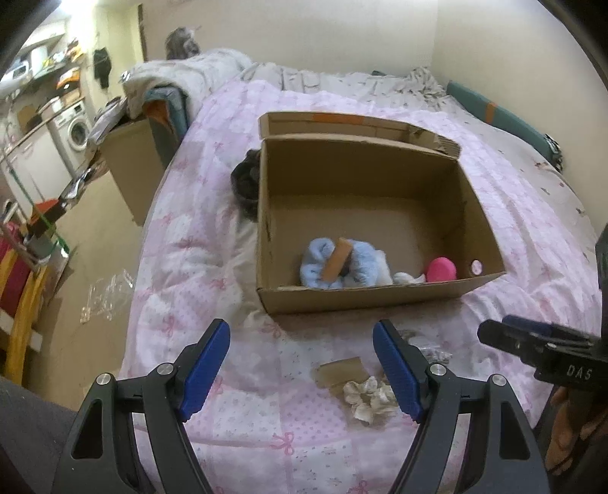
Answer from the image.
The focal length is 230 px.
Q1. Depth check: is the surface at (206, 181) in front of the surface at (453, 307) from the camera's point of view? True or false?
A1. False

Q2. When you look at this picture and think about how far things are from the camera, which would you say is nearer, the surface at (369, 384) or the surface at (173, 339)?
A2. The surface at (369, 384)

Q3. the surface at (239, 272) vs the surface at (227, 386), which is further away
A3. The surface at (239, 272)

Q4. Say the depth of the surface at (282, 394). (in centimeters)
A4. 20.3 cm

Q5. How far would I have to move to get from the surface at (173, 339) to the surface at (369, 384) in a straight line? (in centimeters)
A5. 21.4 cm

